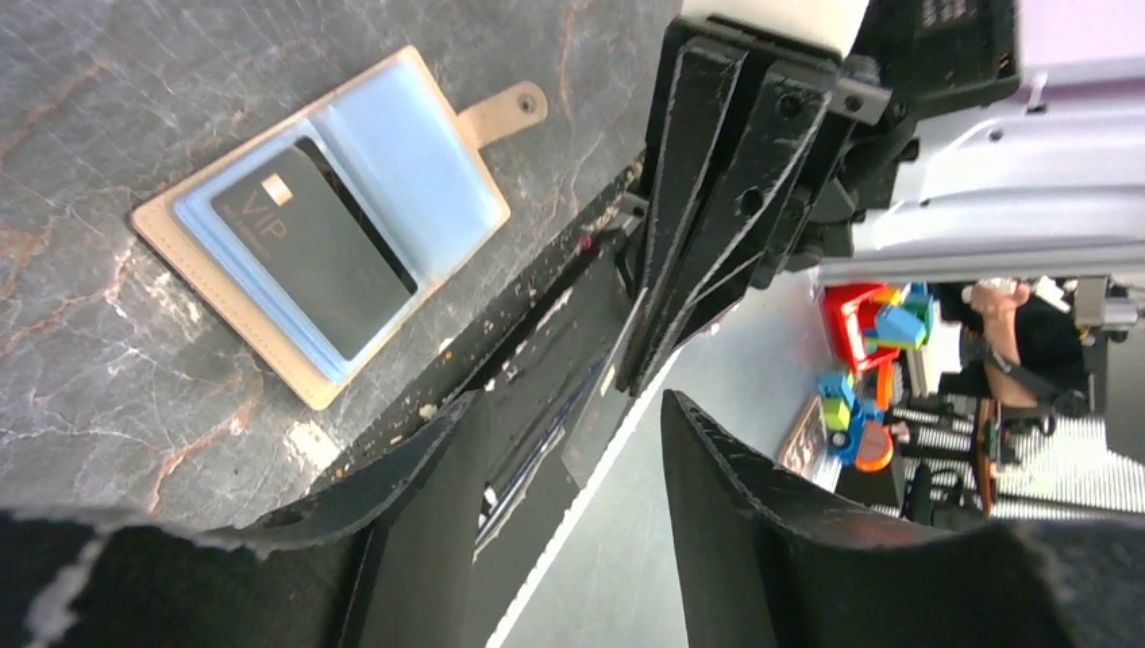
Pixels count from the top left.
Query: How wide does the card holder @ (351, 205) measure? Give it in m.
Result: 0.102 m
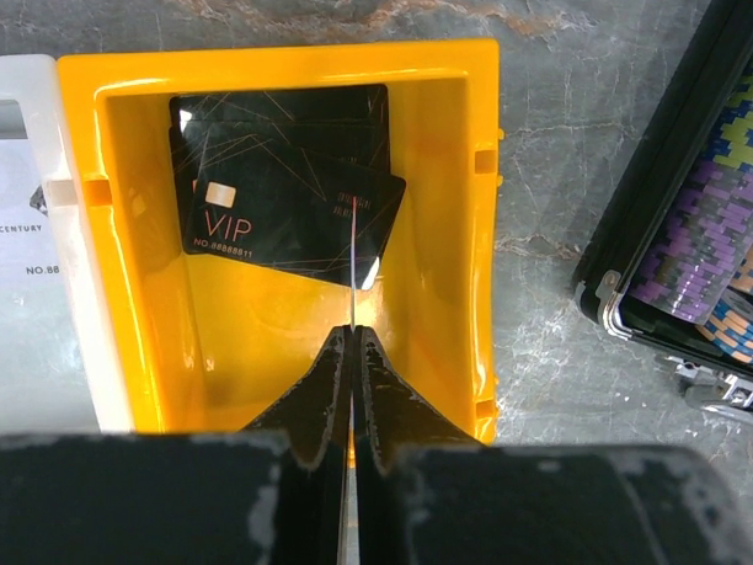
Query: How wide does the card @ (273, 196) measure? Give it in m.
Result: 0.052 m
